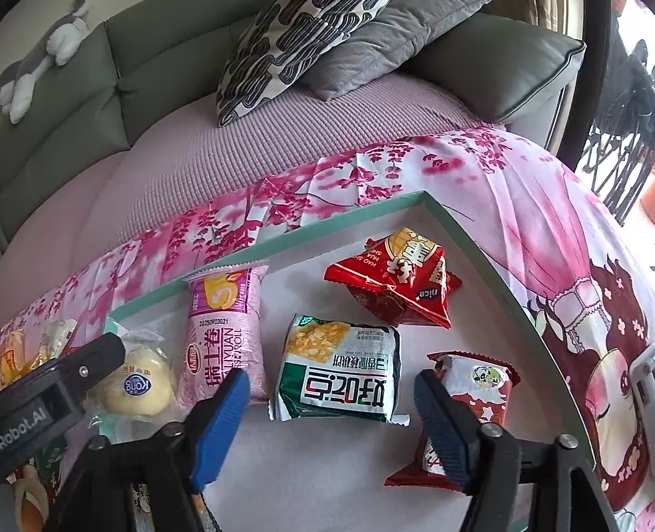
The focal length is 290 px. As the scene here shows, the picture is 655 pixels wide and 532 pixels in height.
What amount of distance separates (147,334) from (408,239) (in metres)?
0.173

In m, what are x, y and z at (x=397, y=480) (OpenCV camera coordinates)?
(0.034, 0.103, 0.107)

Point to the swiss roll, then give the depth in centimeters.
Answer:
(227, 331), 15.8 centimeters

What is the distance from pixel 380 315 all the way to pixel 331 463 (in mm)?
91

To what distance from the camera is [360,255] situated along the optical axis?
0.515 ft

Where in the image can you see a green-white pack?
(343, 373)

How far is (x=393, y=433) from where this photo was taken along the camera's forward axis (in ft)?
0.450

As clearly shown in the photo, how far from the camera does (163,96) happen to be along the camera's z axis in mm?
618

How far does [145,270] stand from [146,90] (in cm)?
71.4

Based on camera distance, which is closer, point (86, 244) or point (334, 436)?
point (334, 436)

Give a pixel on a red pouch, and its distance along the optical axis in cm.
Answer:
(394, 285), 14.8 cm

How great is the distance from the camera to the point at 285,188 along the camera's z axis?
0.942 feet

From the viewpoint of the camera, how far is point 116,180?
0.432 meters

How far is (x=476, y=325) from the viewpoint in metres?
0.166

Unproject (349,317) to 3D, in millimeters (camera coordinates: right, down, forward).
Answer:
(15, 34, 187)

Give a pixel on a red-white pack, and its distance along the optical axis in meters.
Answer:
[473,387], 0.122 meters

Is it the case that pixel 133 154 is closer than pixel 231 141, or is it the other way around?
pixel 231 141

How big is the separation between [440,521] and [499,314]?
0.133 metres

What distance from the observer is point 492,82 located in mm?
323

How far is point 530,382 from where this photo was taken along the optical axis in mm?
132

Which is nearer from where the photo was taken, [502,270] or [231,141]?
[502,270]
